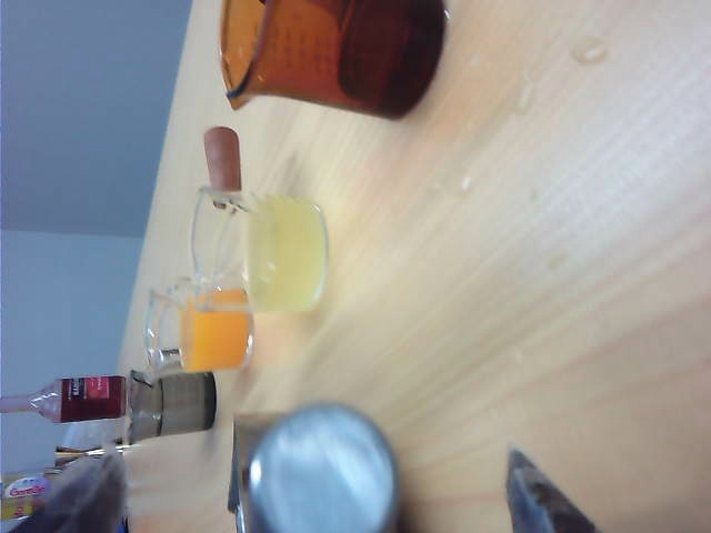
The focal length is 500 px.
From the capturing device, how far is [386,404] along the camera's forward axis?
0.194 m

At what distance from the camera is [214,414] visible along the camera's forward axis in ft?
1.376

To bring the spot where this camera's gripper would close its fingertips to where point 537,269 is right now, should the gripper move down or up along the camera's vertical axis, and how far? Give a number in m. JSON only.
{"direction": "up", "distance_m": 0.036}

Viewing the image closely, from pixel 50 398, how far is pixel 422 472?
3.622 ft

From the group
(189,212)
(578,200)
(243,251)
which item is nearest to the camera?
(578,200)

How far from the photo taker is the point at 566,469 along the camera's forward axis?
0.403 feet

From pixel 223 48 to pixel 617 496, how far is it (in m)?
0.183

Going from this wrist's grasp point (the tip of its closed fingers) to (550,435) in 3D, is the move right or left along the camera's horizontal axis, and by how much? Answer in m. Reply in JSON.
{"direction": "right", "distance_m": 0.056}

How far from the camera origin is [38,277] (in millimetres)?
2408

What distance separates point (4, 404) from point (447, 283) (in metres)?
1.152

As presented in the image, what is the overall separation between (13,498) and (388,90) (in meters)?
1.153

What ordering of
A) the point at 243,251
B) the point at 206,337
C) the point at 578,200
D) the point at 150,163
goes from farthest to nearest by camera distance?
the point at 150,163
the point at 206,337
the point at 243,251
the point at 578,200

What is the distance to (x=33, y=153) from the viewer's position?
202.0 centimetres

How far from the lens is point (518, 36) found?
0.143m

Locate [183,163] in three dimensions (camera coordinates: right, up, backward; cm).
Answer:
(-20.7, 11.8, -58.9)

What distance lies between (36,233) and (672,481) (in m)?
2.935

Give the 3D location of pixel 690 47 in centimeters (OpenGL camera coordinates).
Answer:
(6.6, 4.4, -10.2)

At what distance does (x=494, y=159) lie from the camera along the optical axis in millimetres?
148

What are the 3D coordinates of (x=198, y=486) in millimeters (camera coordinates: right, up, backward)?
(-149, -203, -464)

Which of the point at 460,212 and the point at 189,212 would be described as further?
the point at 189,212

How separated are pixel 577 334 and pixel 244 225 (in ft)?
0.541

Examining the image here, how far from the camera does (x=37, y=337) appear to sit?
2261mm

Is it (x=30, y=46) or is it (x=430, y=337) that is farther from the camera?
(x=30, y=46)

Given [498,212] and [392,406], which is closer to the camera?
[498,212]

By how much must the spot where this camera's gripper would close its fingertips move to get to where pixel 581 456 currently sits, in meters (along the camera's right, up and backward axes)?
(0.061, -0.008, -0.023)

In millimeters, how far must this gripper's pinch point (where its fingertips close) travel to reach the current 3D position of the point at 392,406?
97

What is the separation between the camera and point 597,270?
11.8 centimetres
